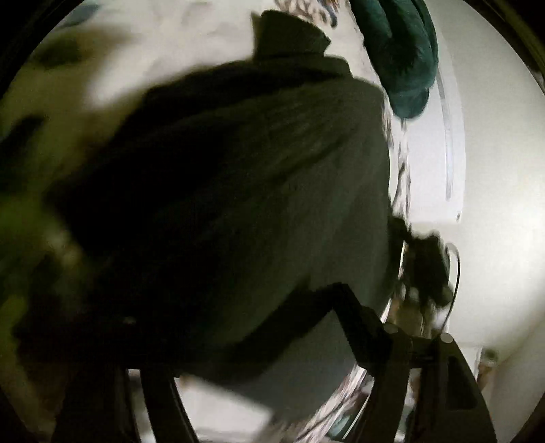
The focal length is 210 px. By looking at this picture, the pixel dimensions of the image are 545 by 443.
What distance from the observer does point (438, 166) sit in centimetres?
103.0

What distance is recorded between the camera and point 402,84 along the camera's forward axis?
0.294 m

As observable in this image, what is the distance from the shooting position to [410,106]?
1.796 ft

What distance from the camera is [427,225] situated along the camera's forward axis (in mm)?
1306

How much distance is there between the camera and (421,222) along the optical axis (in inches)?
51.94

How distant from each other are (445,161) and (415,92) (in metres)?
1.047

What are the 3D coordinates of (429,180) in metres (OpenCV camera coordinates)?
(1.083, -0.347, 1.116)

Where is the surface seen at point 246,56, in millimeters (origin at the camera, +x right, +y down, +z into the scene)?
(-15, -95, 83)

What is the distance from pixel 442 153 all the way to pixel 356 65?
1.267 meters

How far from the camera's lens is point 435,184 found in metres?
1.110

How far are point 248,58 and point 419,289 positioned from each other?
338 mm

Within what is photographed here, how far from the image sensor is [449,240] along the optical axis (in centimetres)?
126.1

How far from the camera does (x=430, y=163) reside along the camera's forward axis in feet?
3.449

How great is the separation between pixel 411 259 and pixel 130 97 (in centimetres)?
34.1

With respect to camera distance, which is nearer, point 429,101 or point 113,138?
point 113,138

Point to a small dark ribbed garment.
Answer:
(238, 177)
